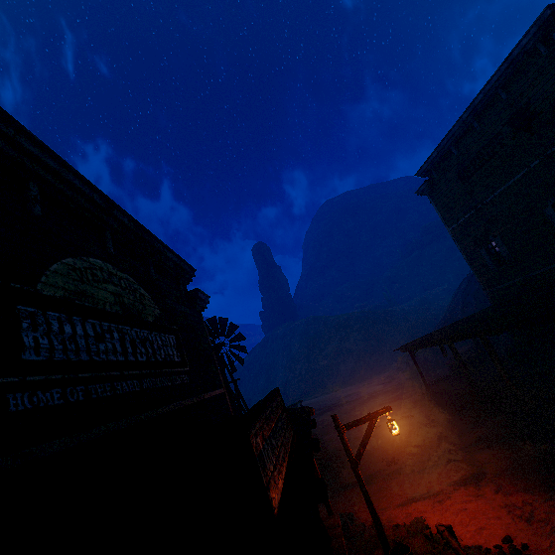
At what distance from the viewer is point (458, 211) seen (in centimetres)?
1800

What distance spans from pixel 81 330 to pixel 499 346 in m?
27.8

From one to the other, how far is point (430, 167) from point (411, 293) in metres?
63.0

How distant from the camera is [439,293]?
6496 centimetres

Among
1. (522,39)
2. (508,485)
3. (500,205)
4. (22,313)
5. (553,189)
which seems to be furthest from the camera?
(500,205)

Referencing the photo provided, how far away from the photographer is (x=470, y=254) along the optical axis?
18.2m

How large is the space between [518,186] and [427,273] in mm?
64751

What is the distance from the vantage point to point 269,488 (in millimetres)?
2701

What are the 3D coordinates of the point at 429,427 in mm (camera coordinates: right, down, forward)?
(7452, 7399, 15993)

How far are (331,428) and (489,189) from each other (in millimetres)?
18146

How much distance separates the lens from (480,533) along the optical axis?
301 inches

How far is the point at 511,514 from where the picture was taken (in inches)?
311

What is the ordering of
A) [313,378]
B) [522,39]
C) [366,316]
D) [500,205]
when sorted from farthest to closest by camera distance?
[366,316], [313,378], [500,205], [522,39]

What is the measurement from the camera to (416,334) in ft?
165

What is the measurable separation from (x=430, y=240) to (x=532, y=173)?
72.1 m

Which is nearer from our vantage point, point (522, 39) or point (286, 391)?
point (522, 39)

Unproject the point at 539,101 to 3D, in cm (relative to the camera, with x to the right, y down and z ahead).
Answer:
(997, -668, 1253)

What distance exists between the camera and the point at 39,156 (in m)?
4.19

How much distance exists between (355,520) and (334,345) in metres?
44.7

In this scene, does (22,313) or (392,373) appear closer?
(22,313)

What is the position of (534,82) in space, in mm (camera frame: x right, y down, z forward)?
(9749, -7376, 12478)

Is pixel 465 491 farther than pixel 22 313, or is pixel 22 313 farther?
pixel 465 491

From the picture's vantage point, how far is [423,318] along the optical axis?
180 ft
